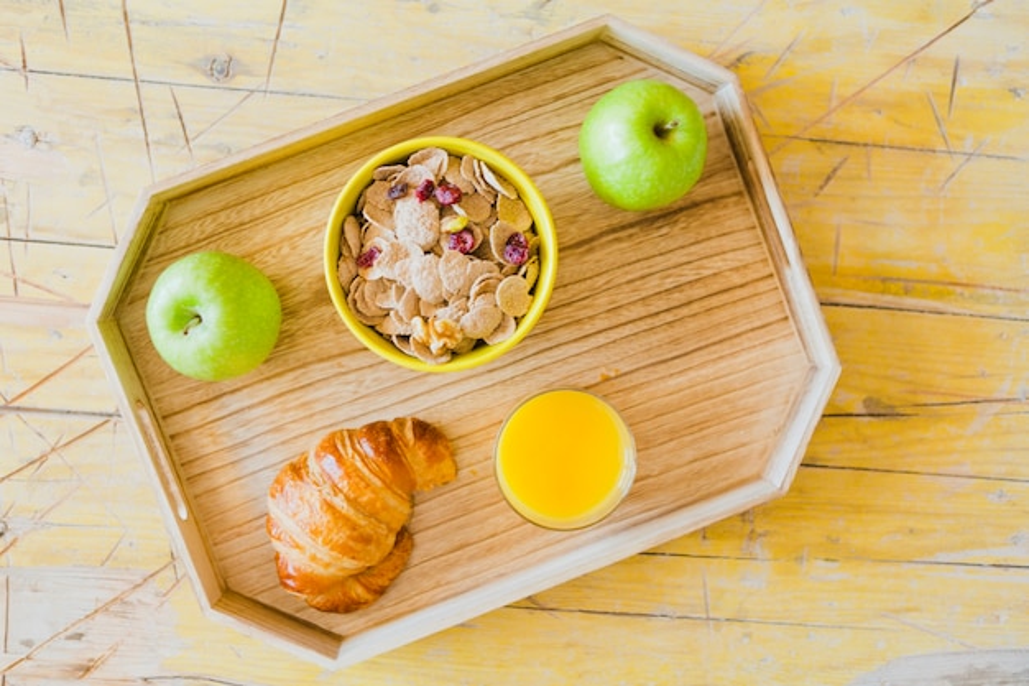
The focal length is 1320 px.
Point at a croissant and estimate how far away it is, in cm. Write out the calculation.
Pixel: (352, 510)
Opposite edges: (293, 593), (419, 420)
Apparent size = sqrt((419 - 293)**2 + (593 - 420)**2) = 214 px
True size ~ 12.4 cm
Distance = focal length * true size / apparent size = 1320 * 12.4 / 214 = 76.5 cm
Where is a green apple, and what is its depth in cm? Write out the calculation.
Pixel: (212, 316)
Opposite edges: (147, 303), (278, 328)
Apparent size = sqrt((278 - 147)**2 + (328 - 303)**2) = 133 px
True size ~ 7.5 cm
Distance = focal length * true size / apparent size = 1320 * 7.5 / 133 = 74.4 cm
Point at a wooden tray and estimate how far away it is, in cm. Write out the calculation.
Pixel: (604, 334)
Opposite edges: (137, 433), (801, 262)
Apparent size = sqrt((801 - 137)**2 + (433 - 262)**2) = 686 px
True size ~ 41.0 cm
Distance = focal length * true size / apparent size = 1320 * 41.0 / 686 = 78.9 cm
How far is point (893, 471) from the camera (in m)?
0.835
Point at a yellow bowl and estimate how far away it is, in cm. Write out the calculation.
Pixel: (525, 196)
Opposite edges: (324, 267), (556, 236)
Apparent size = sqrt((556 - 324)**2 + (267 - 236)**2) = 234 px
True size ~ 13.1 cm
Distance = focal length * true size / apparent size = 1320 * 13.1 / 234 = 73.9 cm
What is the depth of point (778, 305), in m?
0.796
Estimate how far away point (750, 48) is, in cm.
82.0
